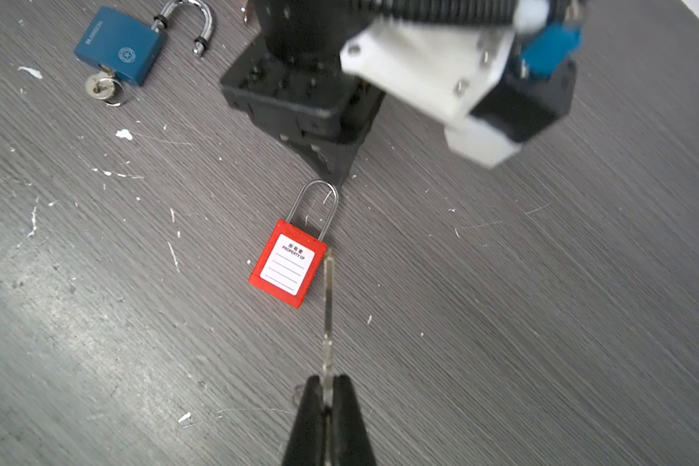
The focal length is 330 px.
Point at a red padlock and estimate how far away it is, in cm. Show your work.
Pixel: (292, 256)
Edge pixels: (275, 226), (325, 252)
Size in pixels = √((325 − 275)² + (252 − 226)²) = 56 px
Actual size ≈ 3.9 cm
Depth = focal length × actual size ÷ size in pixels = 330 × 3.9 ÷ 56 = 23.0 cm
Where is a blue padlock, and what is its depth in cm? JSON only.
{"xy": [118, 46], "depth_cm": 23.3}
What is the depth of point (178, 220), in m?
0.235
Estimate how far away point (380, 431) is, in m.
0.235
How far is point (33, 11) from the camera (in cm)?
24.2
